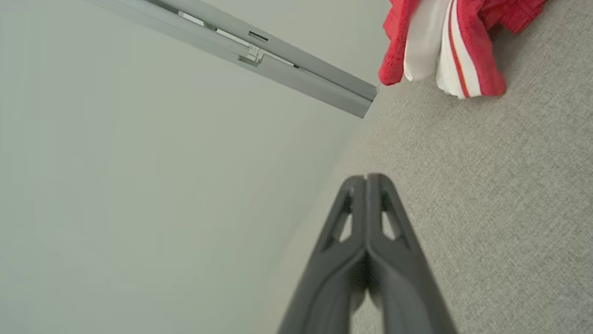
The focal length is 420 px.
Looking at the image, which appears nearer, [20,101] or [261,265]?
[20,101]

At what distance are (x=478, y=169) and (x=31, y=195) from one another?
2.865 feet

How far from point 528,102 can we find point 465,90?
4.1 cm

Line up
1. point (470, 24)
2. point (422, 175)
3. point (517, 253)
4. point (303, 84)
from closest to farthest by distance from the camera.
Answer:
point (517, 253), point (470, 24), point (422, 175), point (303, 84)

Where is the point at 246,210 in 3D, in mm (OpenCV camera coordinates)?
(-99, 89, 893)

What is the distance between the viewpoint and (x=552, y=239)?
168 millimetres

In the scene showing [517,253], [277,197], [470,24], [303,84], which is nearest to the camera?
[517,253]

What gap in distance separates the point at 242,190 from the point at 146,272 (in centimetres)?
29.7

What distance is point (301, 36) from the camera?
0.726 meters

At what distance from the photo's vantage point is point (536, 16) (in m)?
0.217

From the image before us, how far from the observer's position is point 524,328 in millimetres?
170

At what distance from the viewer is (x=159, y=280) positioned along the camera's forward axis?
0.974m

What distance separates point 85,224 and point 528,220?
2.916 ft

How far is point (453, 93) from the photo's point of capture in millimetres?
247

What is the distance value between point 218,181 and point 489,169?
691 millimetres

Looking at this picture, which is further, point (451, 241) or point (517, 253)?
point (451, 241)

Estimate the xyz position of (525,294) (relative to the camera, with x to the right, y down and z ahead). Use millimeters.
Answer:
(101, 57, 173)

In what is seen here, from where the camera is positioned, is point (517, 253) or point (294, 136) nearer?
point (517, 253)

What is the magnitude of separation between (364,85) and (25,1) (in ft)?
1.851

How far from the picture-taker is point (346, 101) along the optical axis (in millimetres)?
782

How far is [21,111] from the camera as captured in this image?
77.4 centimetres

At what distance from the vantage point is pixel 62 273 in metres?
0.952

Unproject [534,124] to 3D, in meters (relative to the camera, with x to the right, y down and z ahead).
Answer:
(0.120, -0.021, 0.195)
